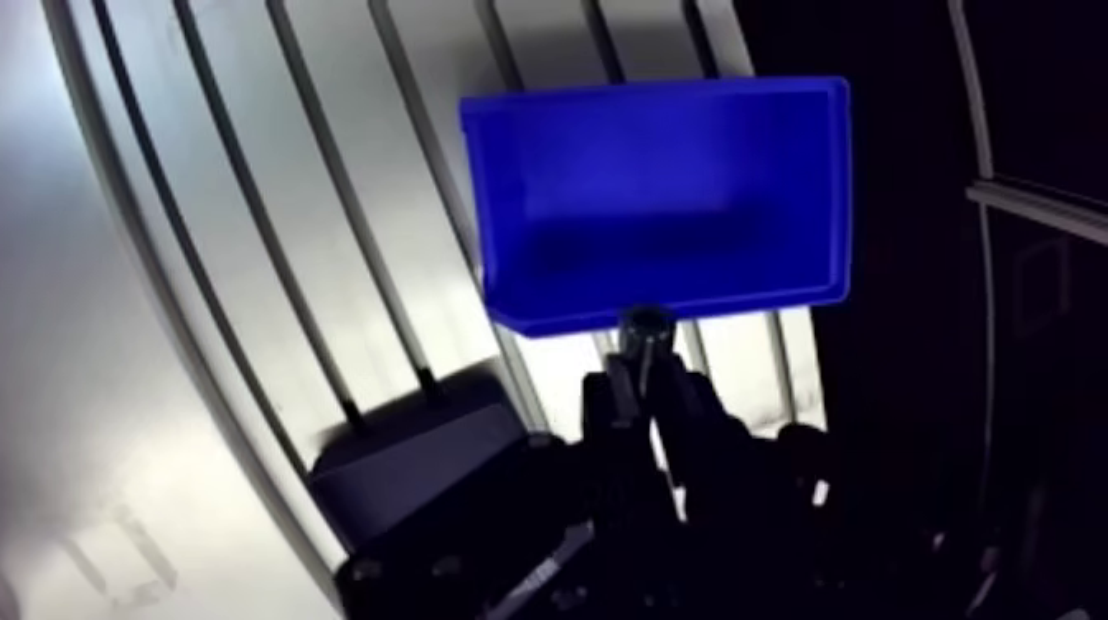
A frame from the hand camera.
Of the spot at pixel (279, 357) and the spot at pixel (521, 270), the spot at pixel (279, 357) is lower.
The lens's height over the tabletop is 32.6 cm.
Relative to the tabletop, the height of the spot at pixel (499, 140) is 2.4 cm.
